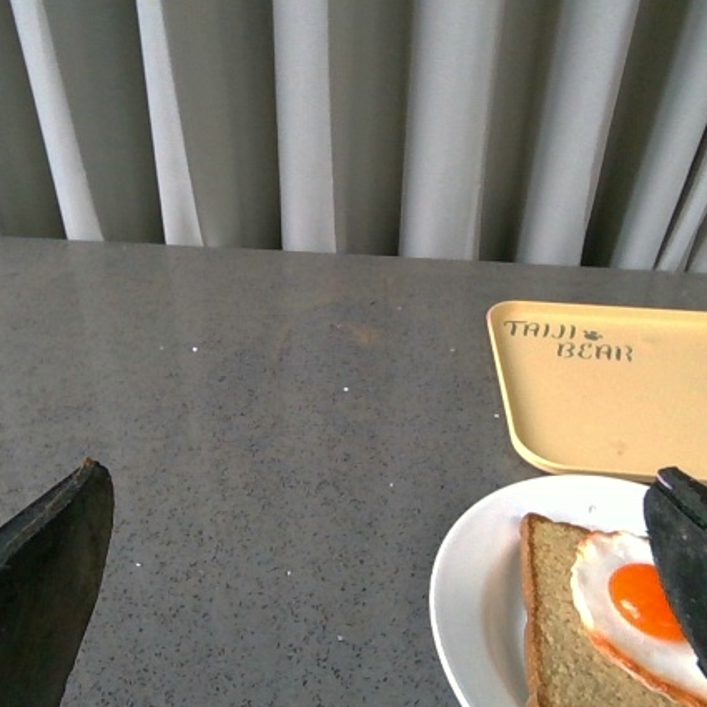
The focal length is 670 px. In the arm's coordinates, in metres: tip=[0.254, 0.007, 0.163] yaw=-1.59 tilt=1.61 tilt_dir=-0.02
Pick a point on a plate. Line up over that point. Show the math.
Plate: pixel (474, 601)
Going straight down, the gripper lands: below the image
Gap right in the image ~ 0.078 m
Gap up in the image ~ 0.154 m
Image right, in the arm's axes = (cos(yaw), sin(yaw)) = (cos(-1.59), sin(-1.59)) = (-0.019, -1.000)
Image up, in the arm's axes = (-sin(yaw), cos(yaw)) = (1.000, -0.019)
Move = gap right * image right + gap up * image up = 0.078 * (-0.019, -1.000) + 0.154 * (1.000, -0.019) = (0.153, -0.081) m
New position = tip + move = (0.254, 0.007) + (0.153, -0.081) = (0.407, -0.074) m
Distance to move = sqrt(0.153**2 + (-0.081)**2) = 0.173 m
Lined up already (within 0.02 m)? 0.173 >= 0.02, so no
